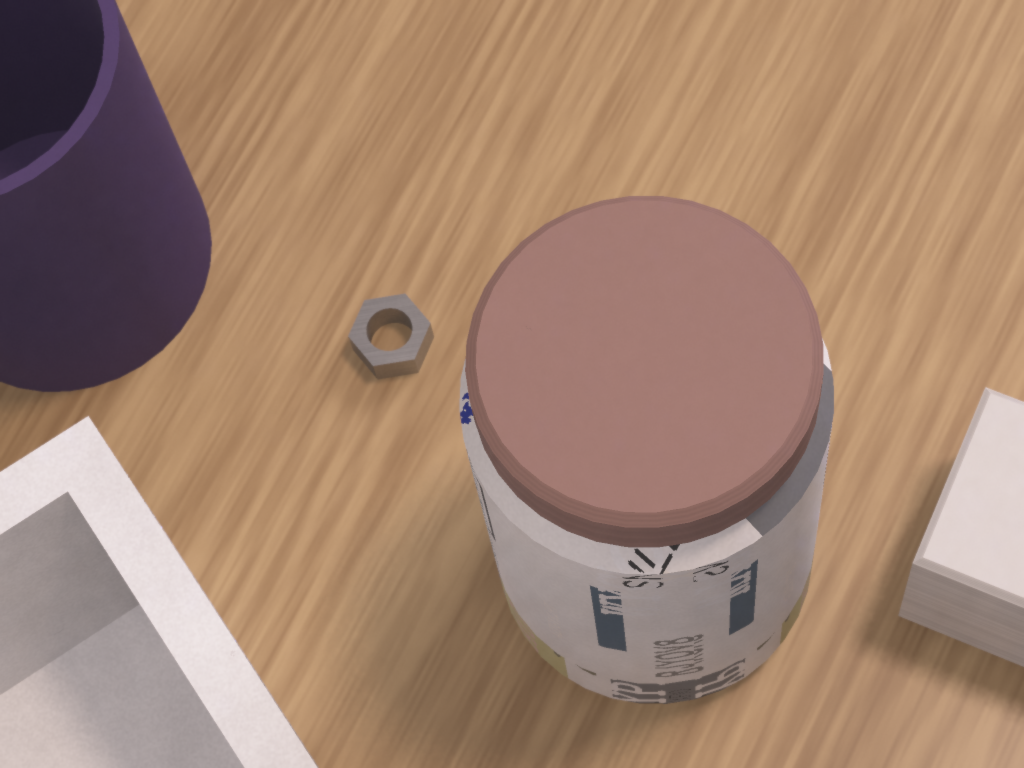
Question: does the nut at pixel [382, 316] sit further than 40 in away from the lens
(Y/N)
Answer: N.

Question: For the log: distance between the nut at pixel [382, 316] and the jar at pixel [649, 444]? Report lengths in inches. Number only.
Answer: 5.8

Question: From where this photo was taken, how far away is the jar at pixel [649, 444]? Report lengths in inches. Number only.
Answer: 16.2

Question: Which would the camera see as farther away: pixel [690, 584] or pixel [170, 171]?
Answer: pixel [170, 171]

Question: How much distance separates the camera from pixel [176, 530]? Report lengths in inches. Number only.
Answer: 21.2

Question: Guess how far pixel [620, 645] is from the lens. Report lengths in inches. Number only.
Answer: 18.5

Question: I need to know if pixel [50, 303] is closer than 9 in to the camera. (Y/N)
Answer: N.

